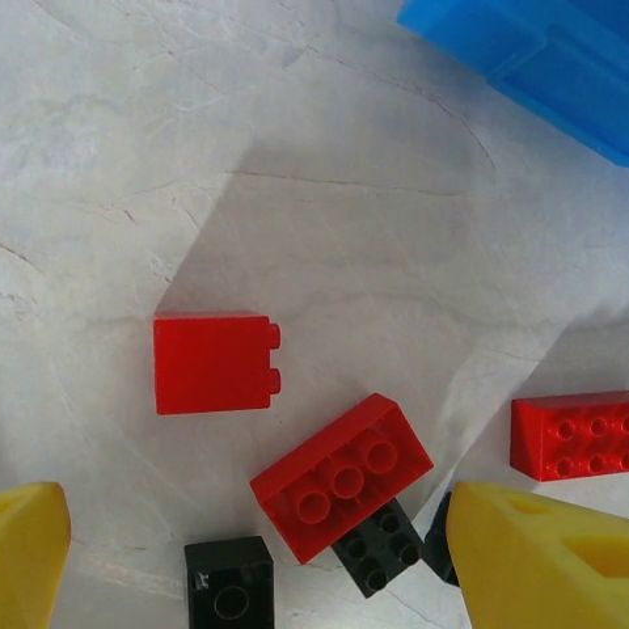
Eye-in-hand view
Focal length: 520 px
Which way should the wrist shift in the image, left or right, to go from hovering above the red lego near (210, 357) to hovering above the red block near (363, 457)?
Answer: right
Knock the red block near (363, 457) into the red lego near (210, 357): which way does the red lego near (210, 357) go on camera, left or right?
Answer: left
